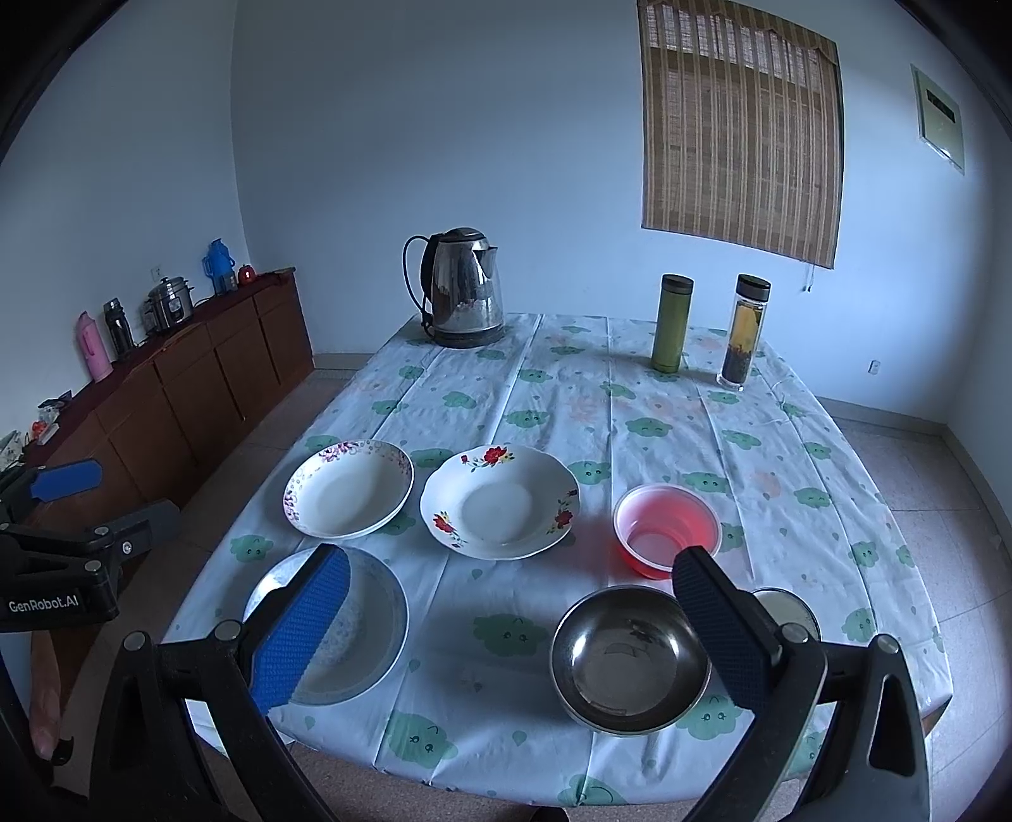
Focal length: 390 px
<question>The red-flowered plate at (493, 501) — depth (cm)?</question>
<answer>approx. 45.8 centimeters</answer>
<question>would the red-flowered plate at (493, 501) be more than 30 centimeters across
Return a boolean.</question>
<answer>false</answer>
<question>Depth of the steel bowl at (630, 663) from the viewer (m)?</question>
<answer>approx. 0.264 meters</answer>
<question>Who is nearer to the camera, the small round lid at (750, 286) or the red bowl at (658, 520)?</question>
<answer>the red bowl</answer>
